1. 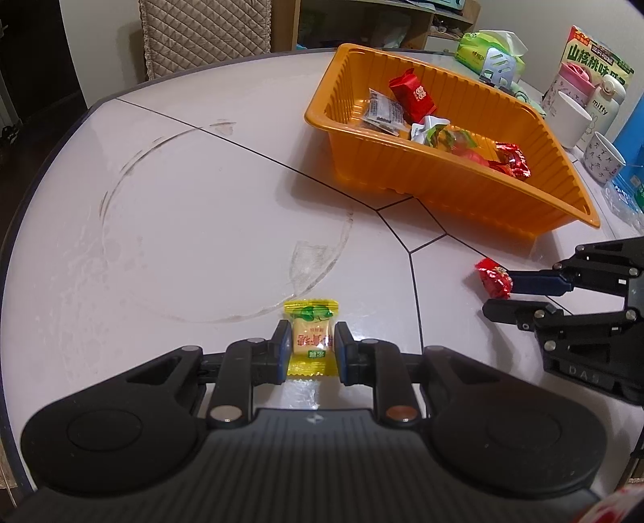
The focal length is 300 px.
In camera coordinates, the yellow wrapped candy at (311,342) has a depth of 15 cm.
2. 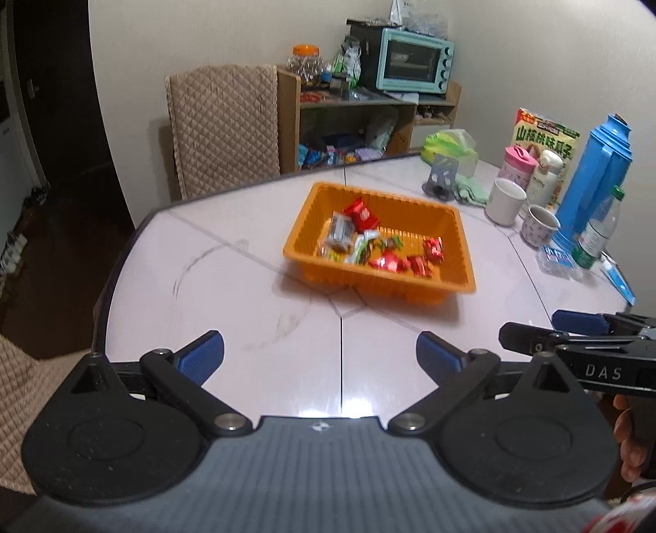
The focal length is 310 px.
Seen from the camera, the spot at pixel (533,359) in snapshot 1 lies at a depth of 18 cm.
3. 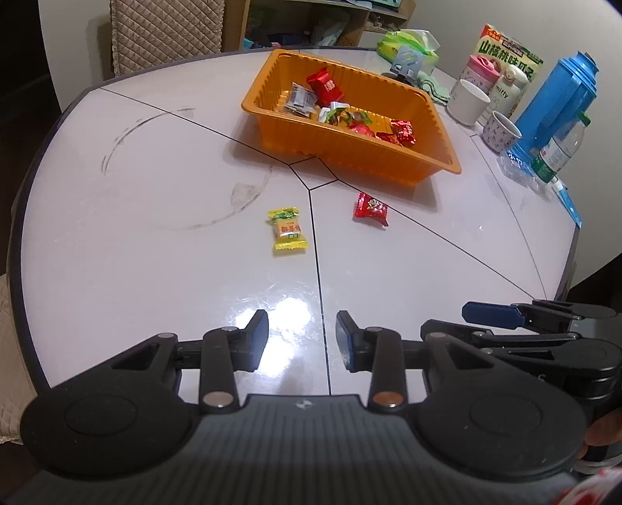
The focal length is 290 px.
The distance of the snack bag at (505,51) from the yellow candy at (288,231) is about 79 cm.
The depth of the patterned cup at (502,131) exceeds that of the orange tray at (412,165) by 14 cm.
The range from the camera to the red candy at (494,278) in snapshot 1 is 19 cm.
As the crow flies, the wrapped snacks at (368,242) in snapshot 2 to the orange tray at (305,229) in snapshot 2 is 11 cm.
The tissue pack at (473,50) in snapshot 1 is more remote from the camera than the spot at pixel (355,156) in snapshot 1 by 26 cm.
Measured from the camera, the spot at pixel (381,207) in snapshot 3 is 32 cm away.
